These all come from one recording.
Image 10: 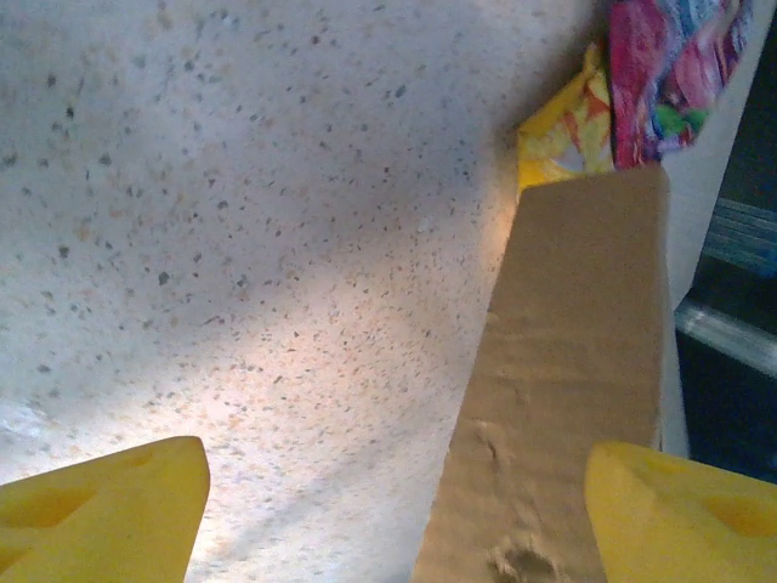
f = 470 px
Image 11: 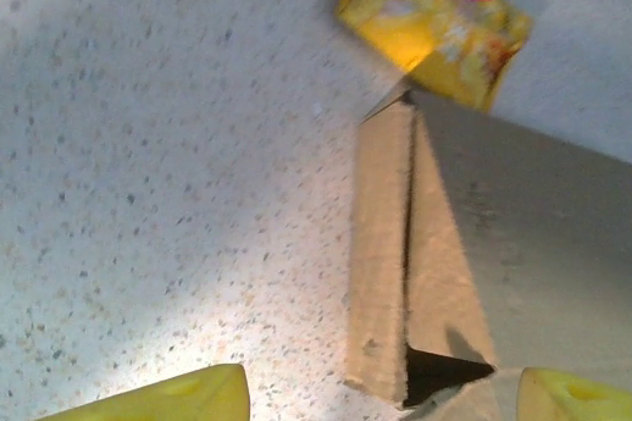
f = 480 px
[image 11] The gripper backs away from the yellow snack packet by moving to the left.
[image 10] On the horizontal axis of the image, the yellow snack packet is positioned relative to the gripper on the right.
